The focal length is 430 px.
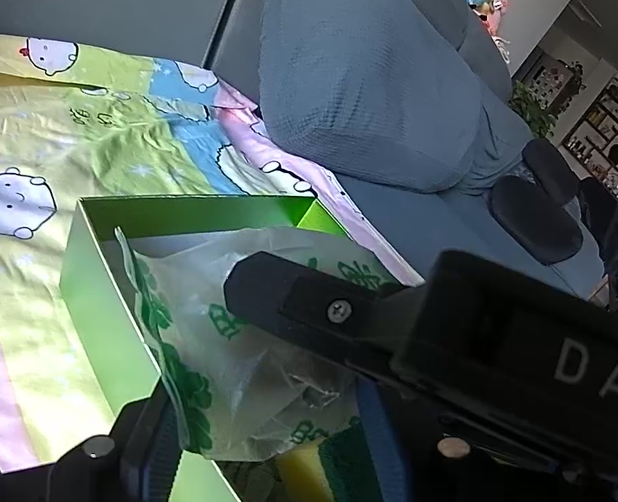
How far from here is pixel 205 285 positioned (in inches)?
4.50

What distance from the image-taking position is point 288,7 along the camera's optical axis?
538mm

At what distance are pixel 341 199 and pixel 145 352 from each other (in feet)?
1.534

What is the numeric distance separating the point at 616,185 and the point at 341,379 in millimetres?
4915

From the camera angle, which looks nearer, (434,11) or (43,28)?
(43,28)

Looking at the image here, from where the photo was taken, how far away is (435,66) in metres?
0.738

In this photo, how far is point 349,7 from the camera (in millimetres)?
535

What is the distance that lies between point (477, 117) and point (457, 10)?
0.969 ft

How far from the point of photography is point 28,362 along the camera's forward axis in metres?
0.189

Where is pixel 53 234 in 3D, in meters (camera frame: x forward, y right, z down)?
(0.262, -0.180, -0.013)

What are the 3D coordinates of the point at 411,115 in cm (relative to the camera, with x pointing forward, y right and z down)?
(72.3, 18.7, -24.2)

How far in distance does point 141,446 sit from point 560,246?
1.481 meters

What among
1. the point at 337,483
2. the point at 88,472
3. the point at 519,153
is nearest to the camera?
the point at 88,472

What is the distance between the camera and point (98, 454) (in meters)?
0.069

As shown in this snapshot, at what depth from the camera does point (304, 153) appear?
23.97 inches

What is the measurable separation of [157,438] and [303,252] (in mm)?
64

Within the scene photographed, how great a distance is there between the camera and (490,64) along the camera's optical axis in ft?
4.118

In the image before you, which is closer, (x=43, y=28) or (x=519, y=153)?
(x=43, y=28)

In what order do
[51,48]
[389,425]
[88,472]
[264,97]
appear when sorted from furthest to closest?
[264,97]
[51,48]
[389,425]
[88,472]

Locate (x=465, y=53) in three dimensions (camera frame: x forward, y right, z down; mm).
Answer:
(1097, 469, -579)

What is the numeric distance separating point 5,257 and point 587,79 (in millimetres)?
5139

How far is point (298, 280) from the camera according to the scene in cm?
9.5

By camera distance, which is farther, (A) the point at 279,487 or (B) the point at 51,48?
(B) the point at 51,48
